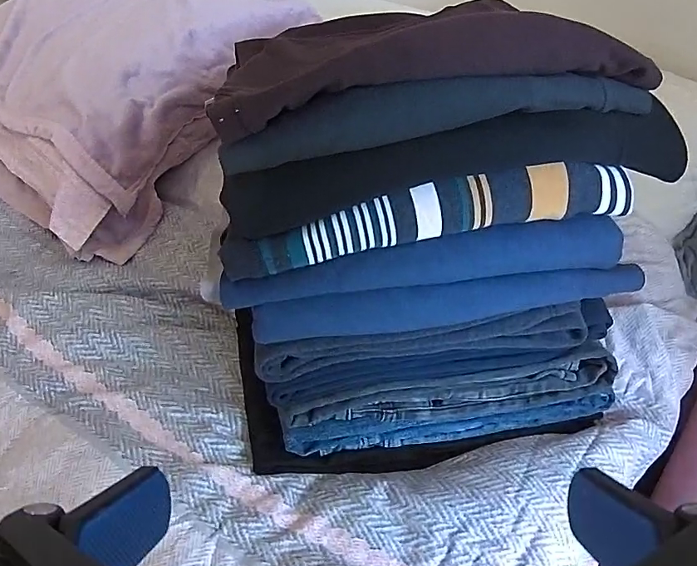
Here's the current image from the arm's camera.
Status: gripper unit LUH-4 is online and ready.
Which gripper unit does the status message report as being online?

The status message reports that gripper unit LUH-4 is online.

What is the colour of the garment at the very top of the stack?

The garment at the top of the stack is dark maroon.

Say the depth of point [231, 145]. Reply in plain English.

The z-distance from the camera to point [231, 145] is 388 mm.

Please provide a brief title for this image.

Stack of Folded Clothes

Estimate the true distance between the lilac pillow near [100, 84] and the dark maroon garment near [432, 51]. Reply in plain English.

In the real scene, the lilac pillow near [100, 84] and the dark maroon garment near [432, 51] are separated by 580 mm, point to point.

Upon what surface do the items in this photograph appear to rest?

The items appear to rest on a bed with a herringbone-patterned cover.

